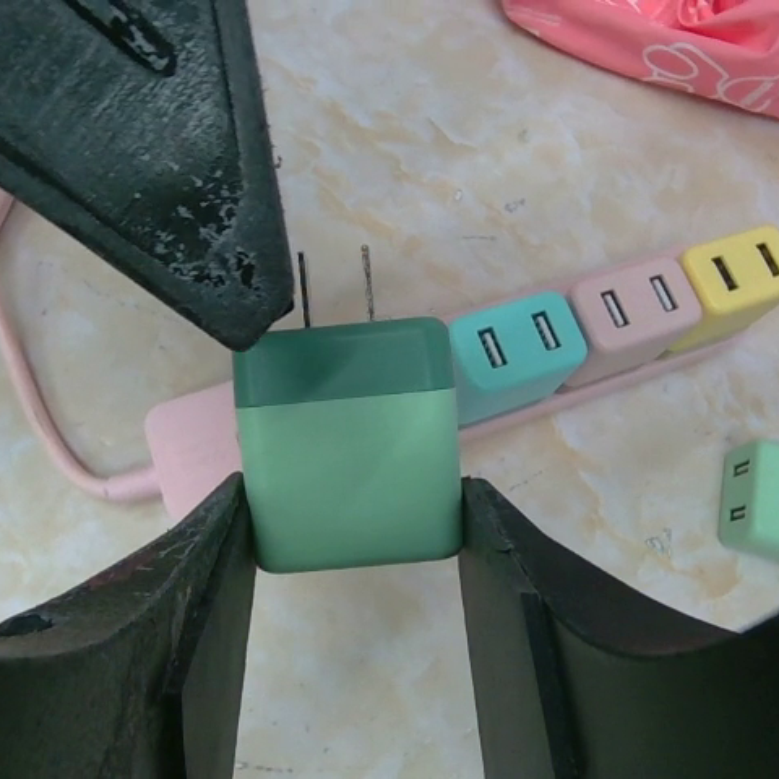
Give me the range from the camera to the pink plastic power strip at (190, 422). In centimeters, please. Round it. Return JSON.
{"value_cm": 24}

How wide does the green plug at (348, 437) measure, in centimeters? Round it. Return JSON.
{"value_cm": 4}

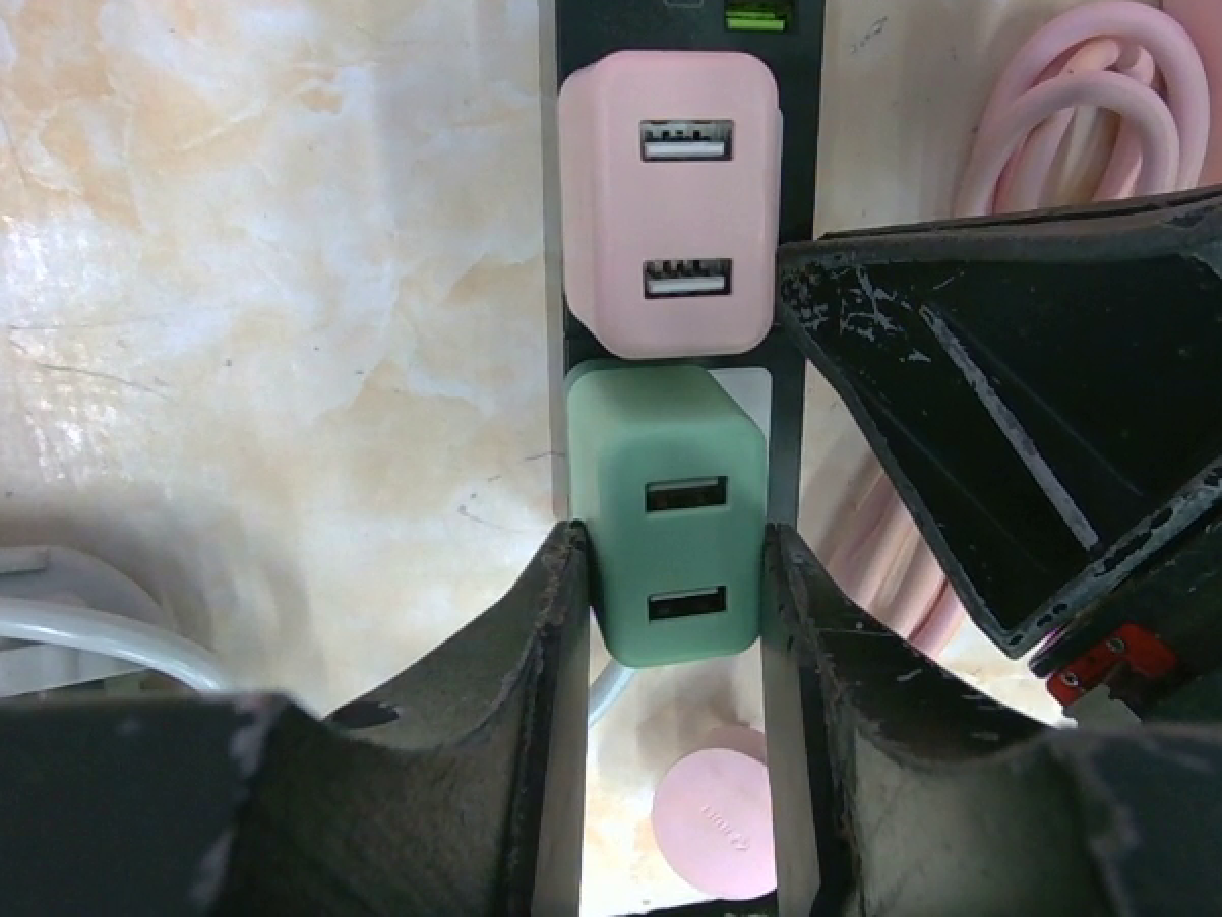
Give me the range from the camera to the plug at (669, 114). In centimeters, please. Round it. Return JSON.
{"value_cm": 11}

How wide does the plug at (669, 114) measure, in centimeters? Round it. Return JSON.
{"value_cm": 3}

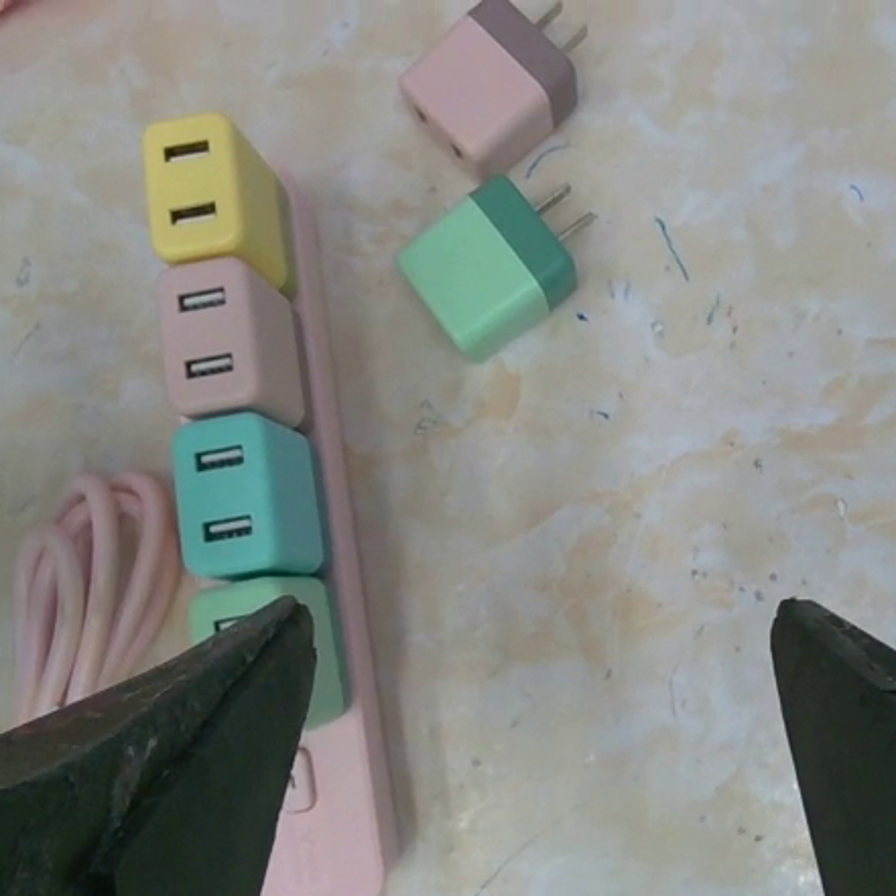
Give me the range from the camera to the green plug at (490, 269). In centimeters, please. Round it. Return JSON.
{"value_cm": 27}

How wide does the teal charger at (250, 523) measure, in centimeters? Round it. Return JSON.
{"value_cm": 4}

